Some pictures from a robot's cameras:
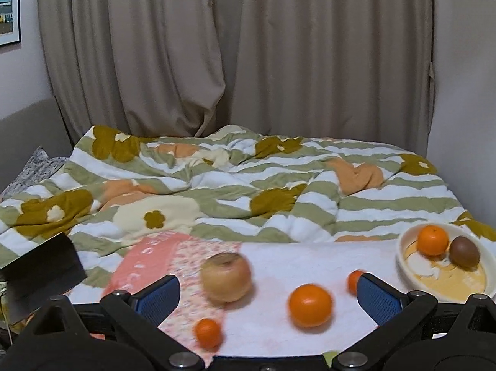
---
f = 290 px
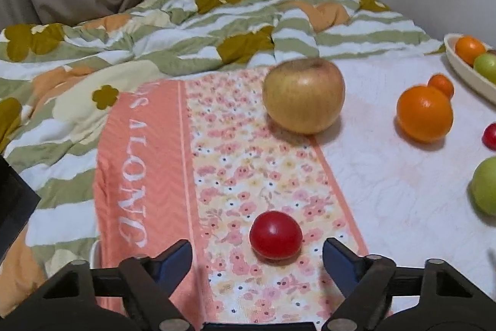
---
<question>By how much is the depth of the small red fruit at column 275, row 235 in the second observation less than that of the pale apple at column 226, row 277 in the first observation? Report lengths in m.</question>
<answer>0.190 m</answer>
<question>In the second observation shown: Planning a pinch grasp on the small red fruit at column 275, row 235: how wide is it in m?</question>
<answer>About 0.035 m</answer>
